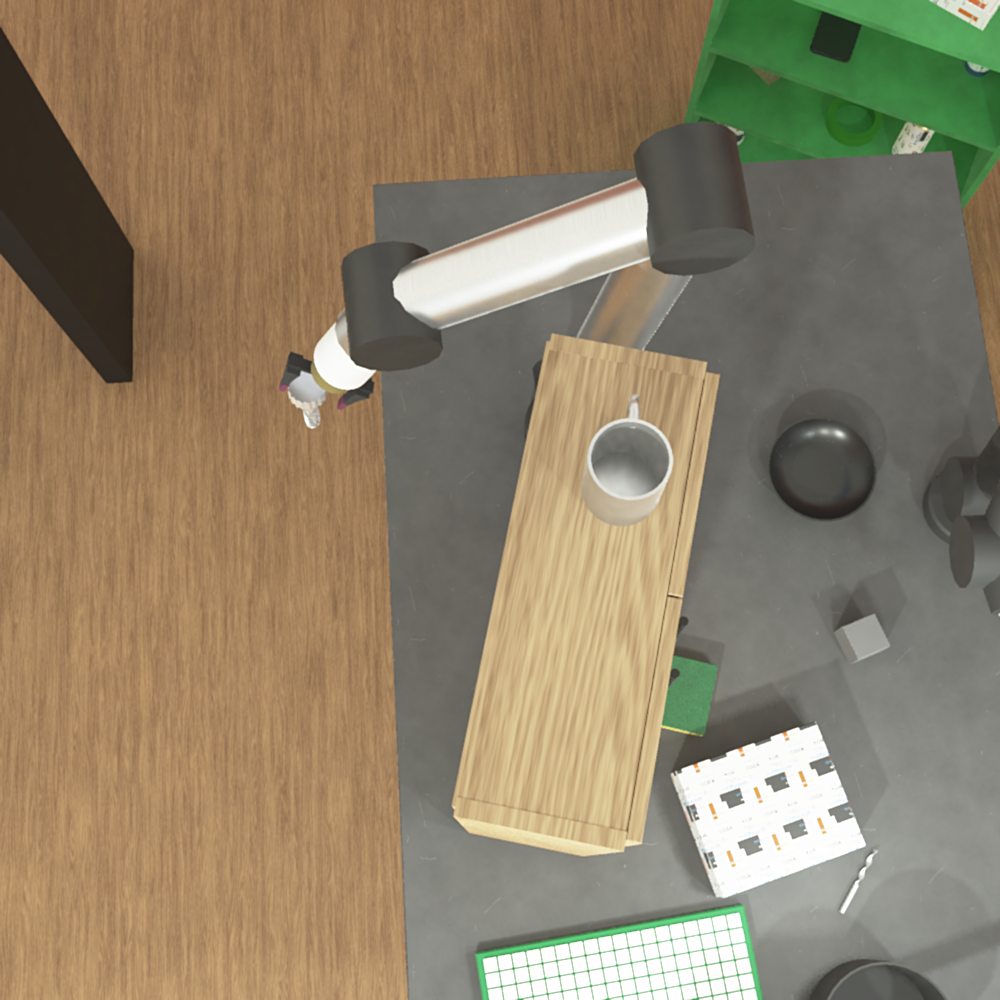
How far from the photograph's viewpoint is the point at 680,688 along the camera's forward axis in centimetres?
182.7

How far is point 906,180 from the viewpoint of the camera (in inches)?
80.93

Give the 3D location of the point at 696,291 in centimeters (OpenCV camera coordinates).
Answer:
(29.4, -31.2, 200.7)

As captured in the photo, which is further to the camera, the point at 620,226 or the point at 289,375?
the point at 289,375

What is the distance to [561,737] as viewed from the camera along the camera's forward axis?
1222mm

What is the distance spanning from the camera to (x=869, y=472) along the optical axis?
191.0 centimetres

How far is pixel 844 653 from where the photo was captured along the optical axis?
186.2 cm

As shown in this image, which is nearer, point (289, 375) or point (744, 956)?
point (289, 375)

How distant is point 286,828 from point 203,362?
1006 millimetres

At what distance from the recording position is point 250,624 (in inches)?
108.46

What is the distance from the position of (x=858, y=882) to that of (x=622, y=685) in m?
0.734

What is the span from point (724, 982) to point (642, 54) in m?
2.149

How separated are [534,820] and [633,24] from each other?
2.394m

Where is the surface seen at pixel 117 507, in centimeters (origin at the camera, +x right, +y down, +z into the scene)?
(-80.5, 1.6, 282.1)

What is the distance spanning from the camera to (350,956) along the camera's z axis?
8.479ft

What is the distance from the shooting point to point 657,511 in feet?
4.193
